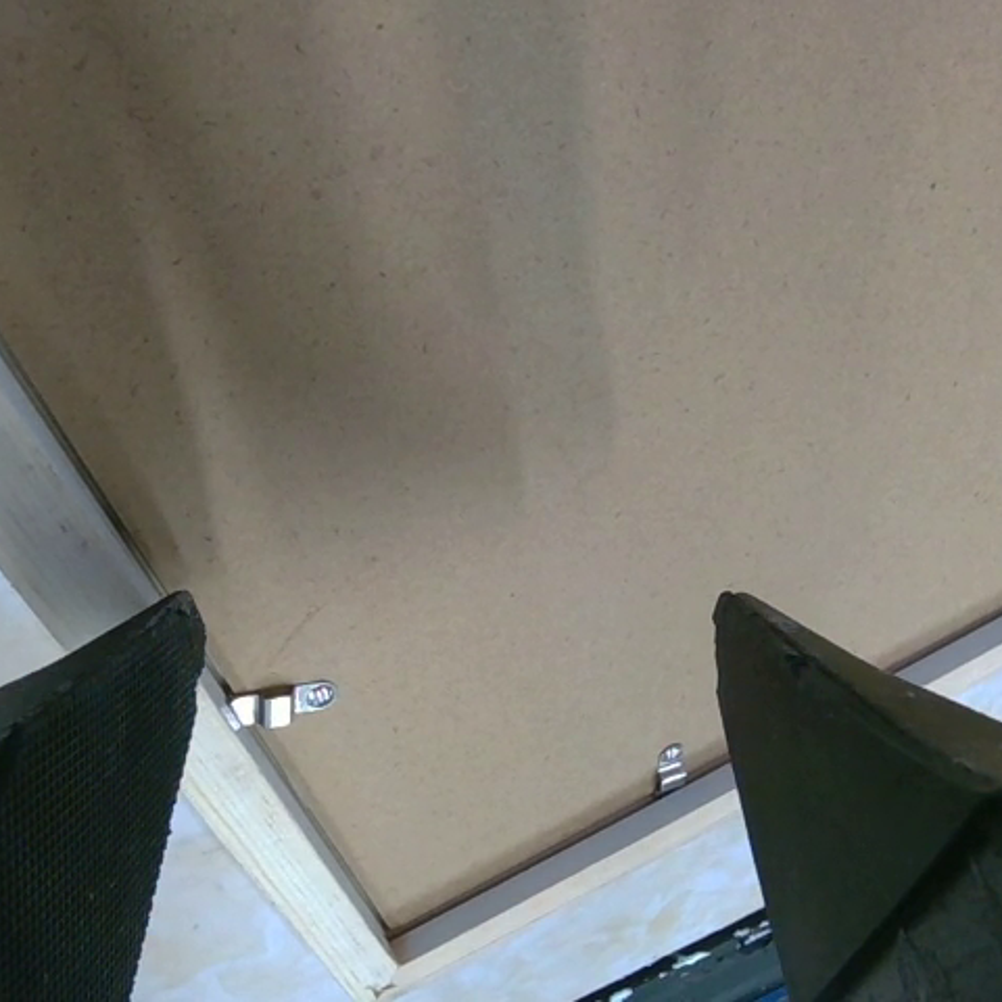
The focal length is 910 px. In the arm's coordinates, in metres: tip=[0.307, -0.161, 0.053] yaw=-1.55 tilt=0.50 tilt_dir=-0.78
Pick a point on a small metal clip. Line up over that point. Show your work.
Small metal clip: at (669, 771)
Spot straight below the gripper: (396, 518)
Error right in the image ≈ 0.083 m
Error up in the image ≈ -0.110 m
Image right, in the arm's axes = (cos(yaw), sin(yaw)) = (cos(-1.55), sin(-1.55)) = (0.021, -1.000)
Image up, in the arm's axes = (-sin(yaw), cos(yaw)) = (1.000, 0.021)
Move = error right × image right + error up × image up = 0.083 × (0.021, -1.000) + (-0.110) × (1.000, 0.021) = (-0.108, -0.085) m
New position = tip + move = (0.307, -0.161) + (-0.108, -0.085) = (0.199, -0.246) m
Distance to move = √((-0.108)² + (-0.085)²) = 0.137 m
Lined up before the move (within 0.02 m)? 0.137 ≥ 0.02, so no
